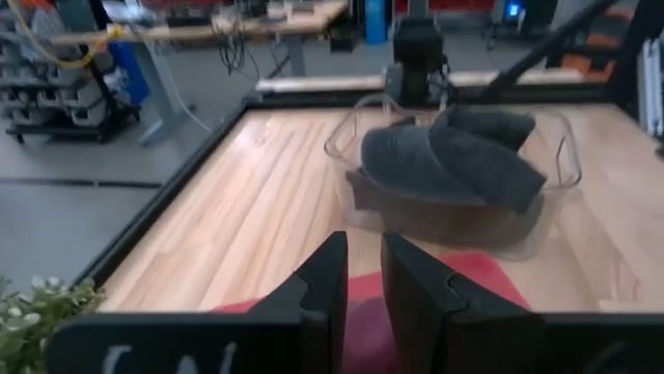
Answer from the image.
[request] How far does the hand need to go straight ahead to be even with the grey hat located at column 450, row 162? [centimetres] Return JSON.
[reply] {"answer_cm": 22.9}
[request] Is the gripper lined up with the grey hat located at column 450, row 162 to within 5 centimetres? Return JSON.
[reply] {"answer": false}
